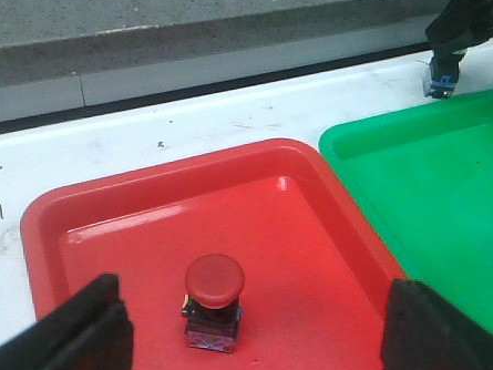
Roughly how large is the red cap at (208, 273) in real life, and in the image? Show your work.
True size ≈ 3.7 cm
Edges: (194, 260), (234, 299)
Size in the image = √((234 - 194)² + (299 - 260)²) = 56 px
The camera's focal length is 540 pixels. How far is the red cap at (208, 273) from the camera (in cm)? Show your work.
Distance = focal length × true size / size in the image = 540 × 3.7 / 56 = 35.7 cm
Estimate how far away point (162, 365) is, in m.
0.384
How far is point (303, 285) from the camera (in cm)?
44.0
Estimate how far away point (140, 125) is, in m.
0.557
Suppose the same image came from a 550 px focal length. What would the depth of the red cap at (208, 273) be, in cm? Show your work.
Distance = focal length × true size / size in the image = 550 × 3.7 / 56 = 36.3 cm
